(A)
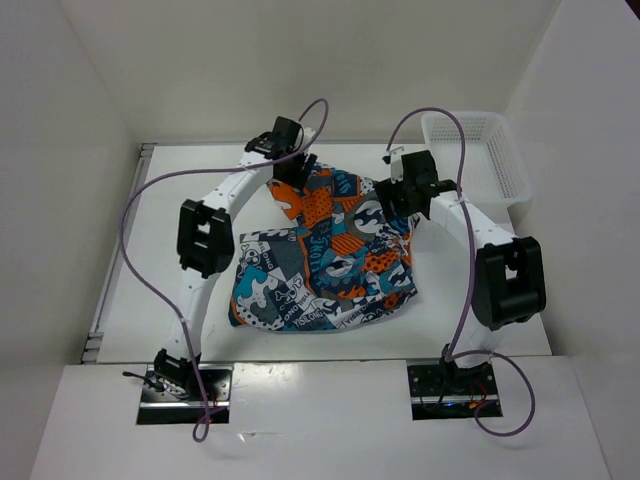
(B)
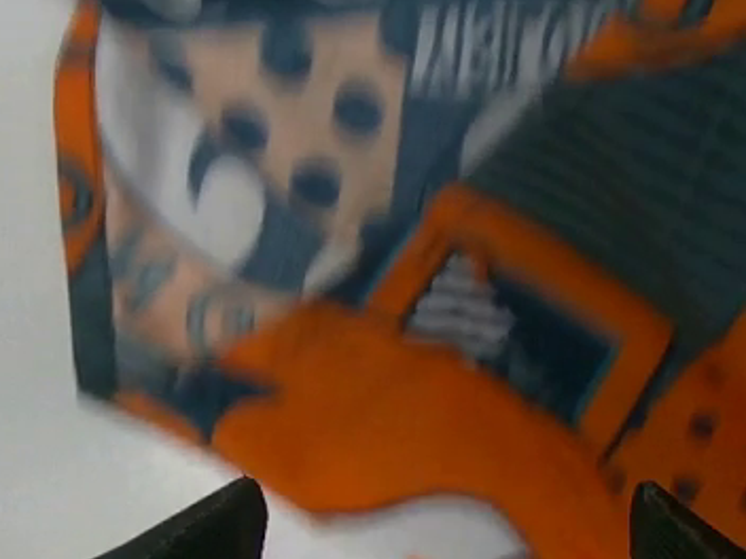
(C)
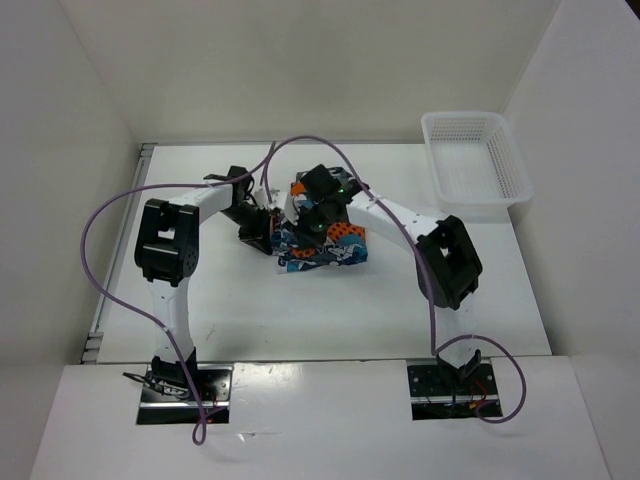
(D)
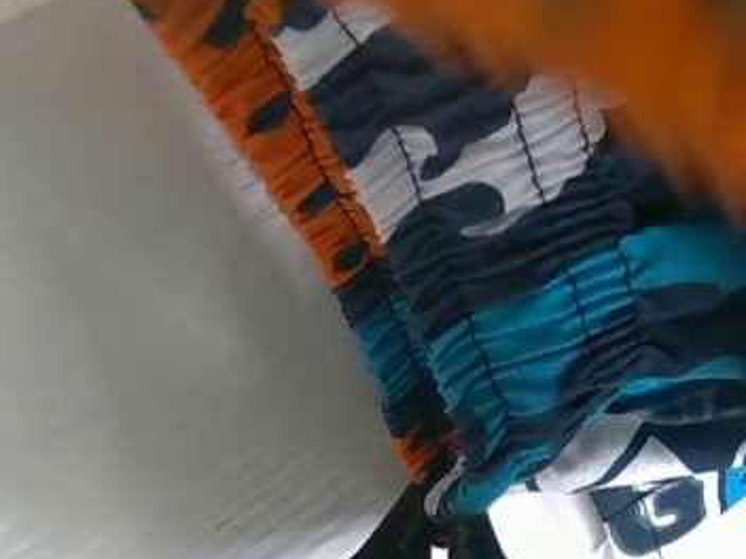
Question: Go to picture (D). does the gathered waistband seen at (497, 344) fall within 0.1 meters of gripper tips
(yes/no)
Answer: Yes.

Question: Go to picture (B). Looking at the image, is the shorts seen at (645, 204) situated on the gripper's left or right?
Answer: Right.

